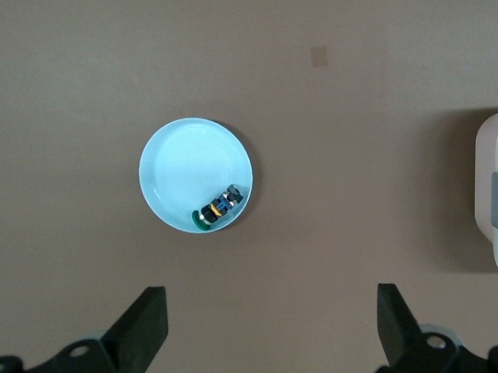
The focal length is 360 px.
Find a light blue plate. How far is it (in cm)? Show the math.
Position in the image: (193, 157)
Edges: (195, 118), (195, 232)
Apparent size = 232 − 118 = 114 px
Actual size ≈ 18.2 cm
Distance from the camera = focal length × actual size / apparent size = 360 × 18.2 / 114 = 57.5 cm
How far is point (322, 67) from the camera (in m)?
0.538
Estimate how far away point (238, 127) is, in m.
0.563
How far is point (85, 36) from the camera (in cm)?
56.9
